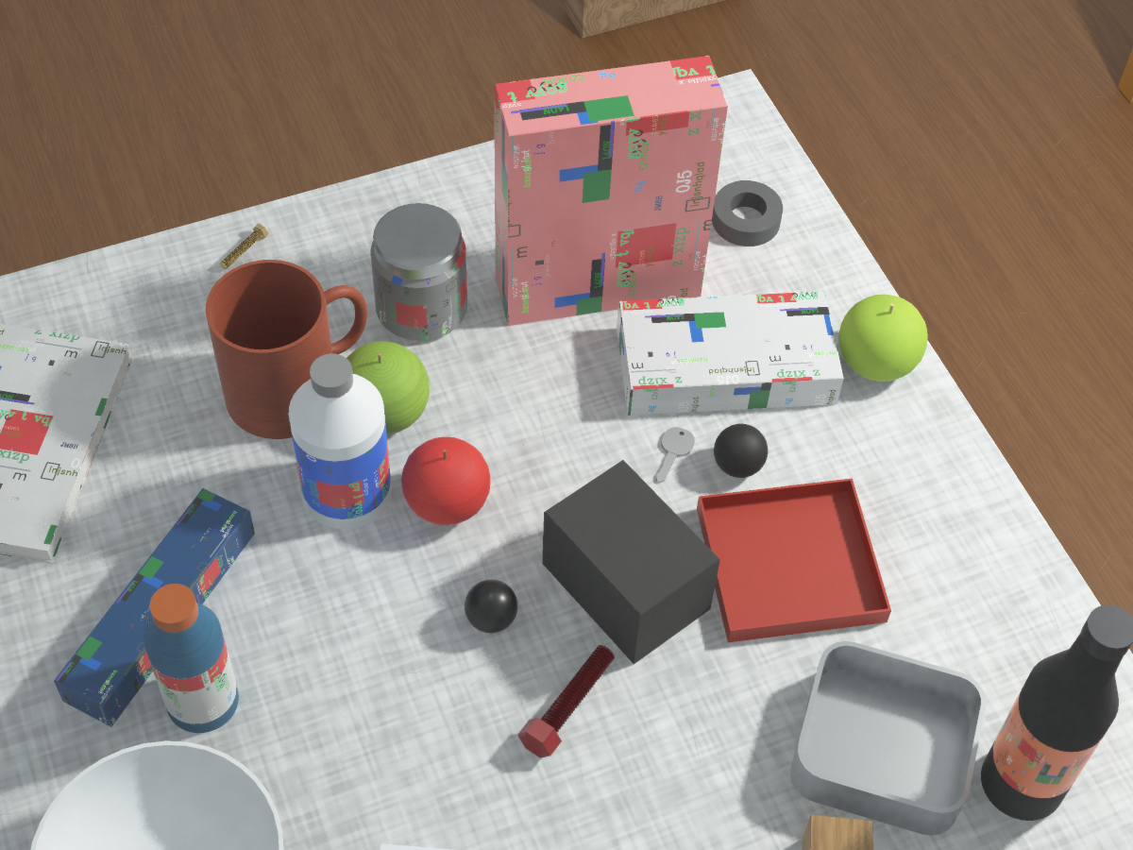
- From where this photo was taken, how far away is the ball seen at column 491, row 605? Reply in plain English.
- It's 1.31 meters away.
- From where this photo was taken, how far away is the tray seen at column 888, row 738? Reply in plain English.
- It's 1.30 meters away.
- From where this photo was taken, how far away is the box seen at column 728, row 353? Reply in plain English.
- It's 1.45 meters away.
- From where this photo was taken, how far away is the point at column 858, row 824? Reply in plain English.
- It's 1.22 meters away.
